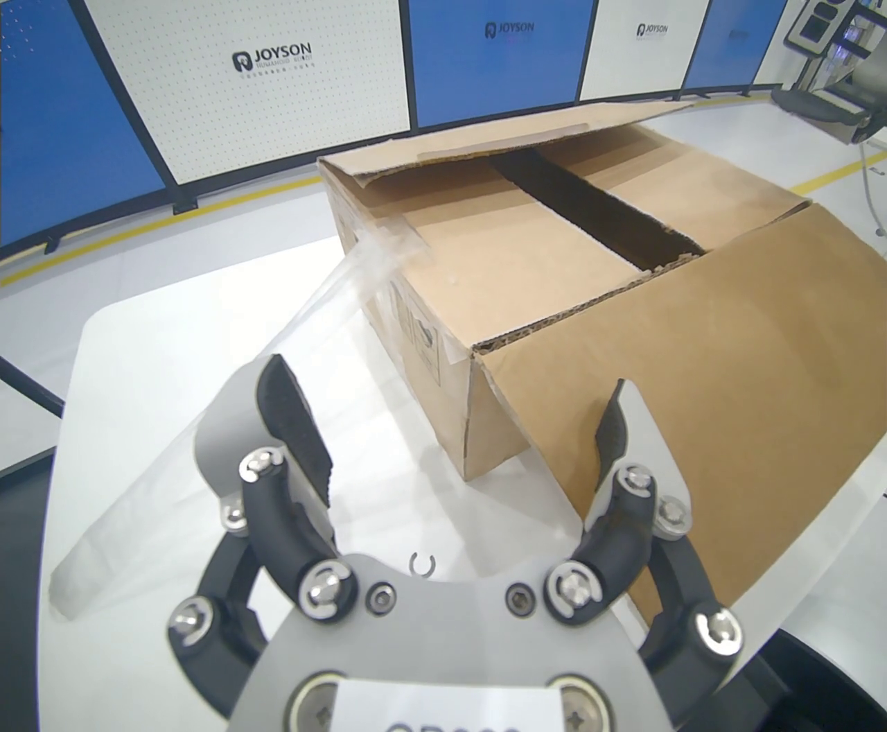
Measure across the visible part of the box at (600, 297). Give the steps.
Real size ≈ 34.4 cm
Endpoints: (467, 479), (706, 153)
Size in pixels = √((706 - 467)² + (479 - 153)²) = 404 px
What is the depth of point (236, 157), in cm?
184.4
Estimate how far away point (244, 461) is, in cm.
7.6
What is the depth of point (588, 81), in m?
2.625
